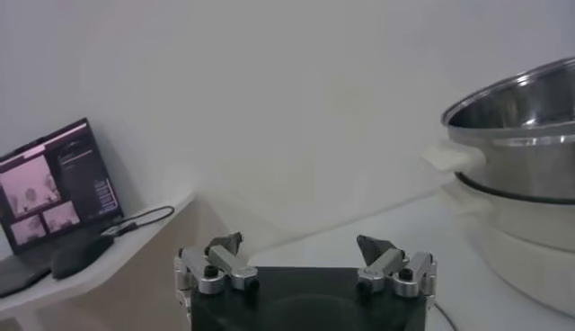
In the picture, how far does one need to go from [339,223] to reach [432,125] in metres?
0.30

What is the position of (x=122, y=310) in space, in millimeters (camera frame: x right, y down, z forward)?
(-475, 409, 835)

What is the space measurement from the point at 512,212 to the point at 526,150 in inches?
2.95

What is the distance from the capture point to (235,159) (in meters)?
0.69

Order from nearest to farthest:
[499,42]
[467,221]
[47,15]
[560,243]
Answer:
[560,243], [467,221], [499,42], [47,15]

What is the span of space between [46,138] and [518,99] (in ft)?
3.21

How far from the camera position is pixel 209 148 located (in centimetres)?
69.0

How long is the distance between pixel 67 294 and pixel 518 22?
0.88 meters

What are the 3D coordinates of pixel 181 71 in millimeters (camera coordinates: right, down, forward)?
(-241, -212, 656)

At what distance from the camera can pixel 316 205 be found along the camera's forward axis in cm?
69.3

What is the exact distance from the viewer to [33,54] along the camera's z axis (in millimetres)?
689

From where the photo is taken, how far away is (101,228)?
2.190ft

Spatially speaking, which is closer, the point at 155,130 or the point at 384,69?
the point at 384,69

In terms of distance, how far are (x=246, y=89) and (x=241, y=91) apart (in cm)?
1.3

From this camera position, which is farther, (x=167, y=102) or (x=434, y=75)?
(x=167, y=102)

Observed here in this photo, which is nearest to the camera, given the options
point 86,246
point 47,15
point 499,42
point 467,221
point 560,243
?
point 560,243

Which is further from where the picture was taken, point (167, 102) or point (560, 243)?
point (167, 102)

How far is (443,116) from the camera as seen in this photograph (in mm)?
398

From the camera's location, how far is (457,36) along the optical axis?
57.5 centimetres

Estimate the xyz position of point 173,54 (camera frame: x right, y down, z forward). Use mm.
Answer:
(-254, -248, 649)

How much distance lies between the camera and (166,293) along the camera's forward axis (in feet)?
2.63

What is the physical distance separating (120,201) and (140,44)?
0.38 m

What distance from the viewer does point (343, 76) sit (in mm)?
618
